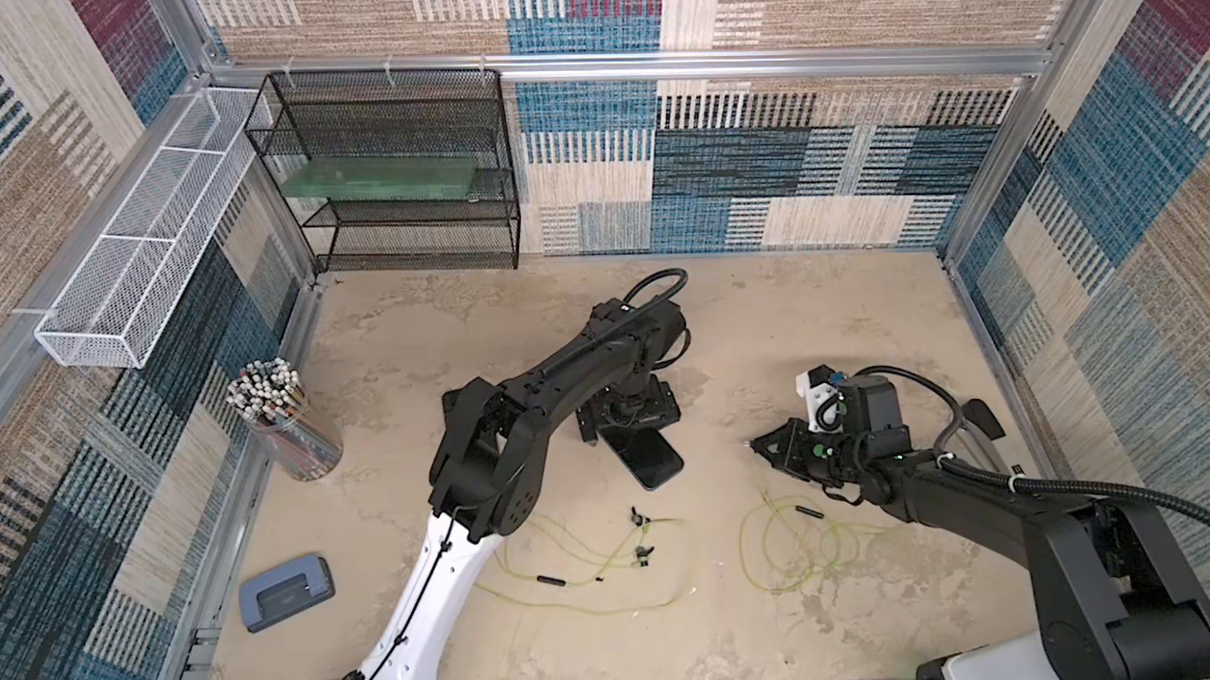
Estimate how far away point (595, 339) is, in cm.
71.5
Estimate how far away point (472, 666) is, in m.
0.81
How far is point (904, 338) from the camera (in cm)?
111.8
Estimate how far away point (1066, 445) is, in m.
0.99
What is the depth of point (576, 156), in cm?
111.5
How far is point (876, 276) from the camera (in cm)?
121.0
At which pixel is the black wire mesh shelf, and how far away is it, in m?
(397, 167), 1.102 m
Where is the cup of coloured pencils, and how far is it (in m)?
(305, 444), 0.912 m
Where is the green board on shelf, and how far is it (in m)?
(332, 177), 0.996 m
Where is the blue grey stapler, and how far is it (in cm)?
(301, 582), 84.8 cm
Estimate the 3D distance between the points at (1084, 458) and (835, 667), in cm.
48.4
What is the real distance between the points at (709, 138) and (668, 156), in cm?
7.2
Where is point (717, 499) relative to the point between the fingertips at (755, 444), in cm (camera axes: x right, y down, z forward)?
-5.4, 7.5, -0.6
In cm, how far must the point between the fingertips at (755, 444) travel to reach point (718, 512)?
10.7
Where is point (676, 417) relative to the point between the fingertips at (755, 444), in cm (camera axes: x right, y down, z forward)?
-10.9, -3.7, 0.7
